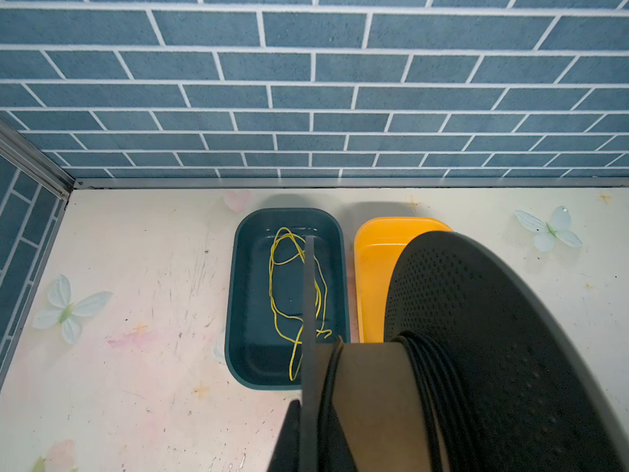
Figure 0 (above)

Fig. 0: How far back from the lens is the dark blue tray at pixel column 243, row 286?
0.408 meters
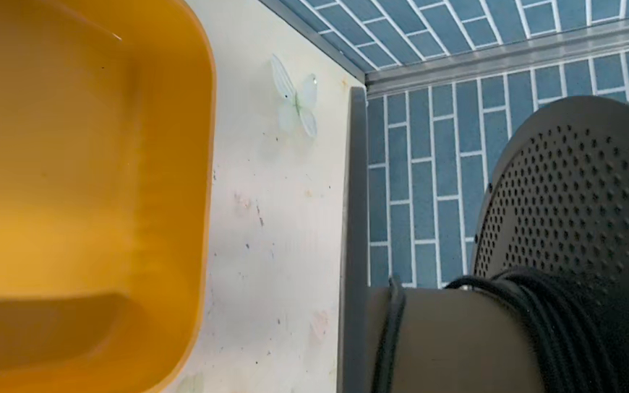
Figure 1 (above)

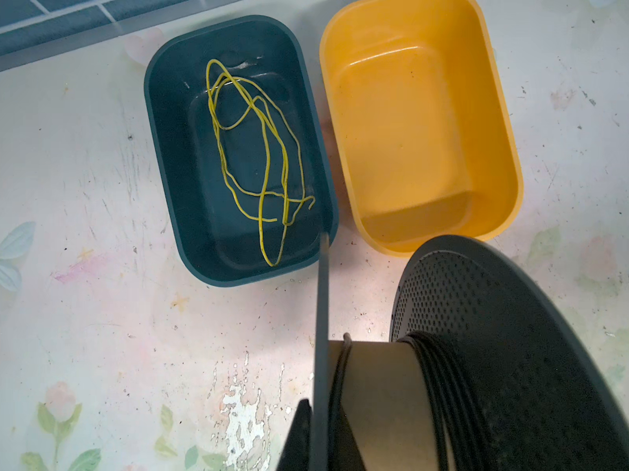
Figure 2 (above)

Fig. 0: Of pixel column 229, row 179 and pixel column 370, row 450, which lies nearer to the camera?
pixel column 370, row 450
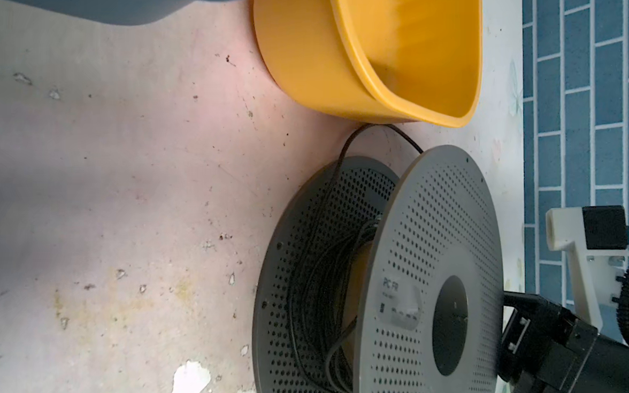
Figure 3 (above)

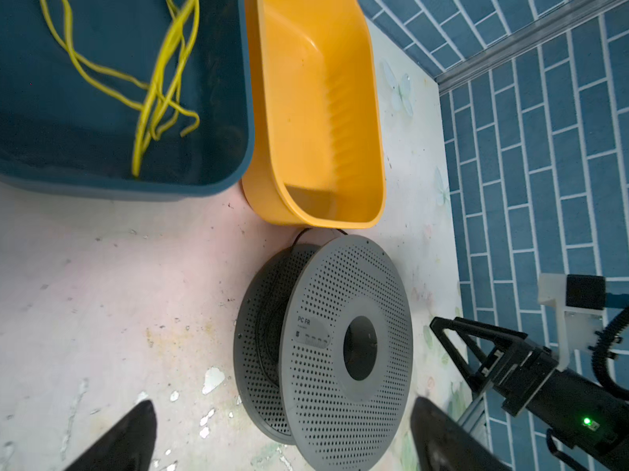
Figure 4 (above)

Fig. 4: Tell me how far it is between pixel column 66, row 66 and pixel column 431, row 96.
0.678 meters
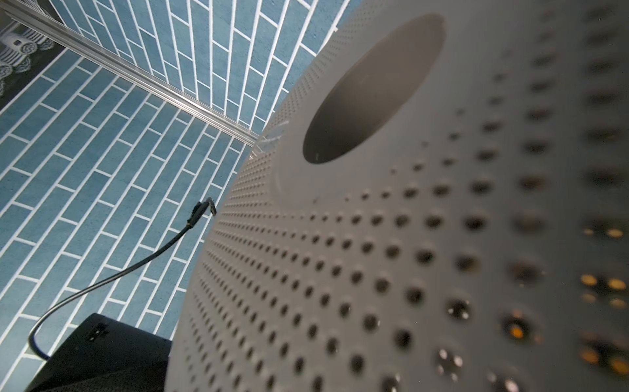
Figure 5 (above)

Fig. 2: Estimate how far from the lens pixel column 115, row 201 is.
0.343 meters
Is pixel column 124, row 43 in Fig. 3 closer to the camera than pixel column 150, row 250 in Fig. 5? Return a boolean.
true
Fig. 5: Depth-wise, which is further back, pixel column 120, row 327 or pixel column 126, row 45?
pixel column 126, row 45
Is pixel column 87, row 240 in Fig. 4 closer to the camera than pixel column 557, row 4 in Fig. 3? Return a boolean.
true
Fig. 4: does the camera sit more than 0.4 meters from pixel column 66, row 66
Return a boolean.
false
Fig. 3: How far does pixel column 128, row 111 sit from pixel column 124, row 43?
0.025 meters
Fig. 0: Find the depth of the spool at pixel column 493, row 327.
0.086 meters
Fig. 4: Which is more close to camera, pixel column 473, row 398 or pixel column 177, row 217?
pixel column 177, row 217
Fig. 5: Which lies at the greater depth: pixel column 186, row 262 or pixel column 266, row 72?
pixel column 186, row 262
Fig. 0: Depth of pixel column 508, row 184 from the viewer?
0.556 meters
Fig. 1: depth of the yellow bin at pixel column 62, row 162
0.328 meters
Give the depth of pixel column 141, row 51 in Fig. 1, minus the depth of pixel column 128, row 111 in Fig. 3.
0.228 meters
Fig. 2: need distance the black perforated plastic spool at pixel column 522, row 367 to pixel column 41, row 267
0.489 meters
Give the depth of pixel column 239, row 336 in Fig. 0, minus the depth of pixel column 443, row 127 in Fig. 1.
-0.404 meters
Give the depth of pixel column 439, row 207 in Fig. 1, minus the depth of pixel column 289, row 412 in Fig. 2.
0.464 meters
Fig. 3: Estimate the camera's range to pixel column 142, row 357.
0.145 meters
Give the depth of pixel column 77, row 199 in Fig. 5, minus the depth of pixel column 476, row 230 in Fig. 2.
0.256 meters
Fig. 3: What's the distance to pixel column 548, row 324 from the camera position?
0.270 meters
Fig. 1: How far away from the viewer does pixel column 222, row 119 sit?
0.472 meters
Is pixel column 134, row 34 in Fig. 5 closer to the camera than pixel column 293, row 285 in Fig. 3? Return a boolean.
false
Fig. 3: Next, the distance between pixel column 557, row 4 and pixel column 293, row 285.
0.715 meters
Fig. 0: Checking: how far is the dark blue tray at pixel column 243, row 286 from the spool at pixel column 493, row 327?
0.368 meters
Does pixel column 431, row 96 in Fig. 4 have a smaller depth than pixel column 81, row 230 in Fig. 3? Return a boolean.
false
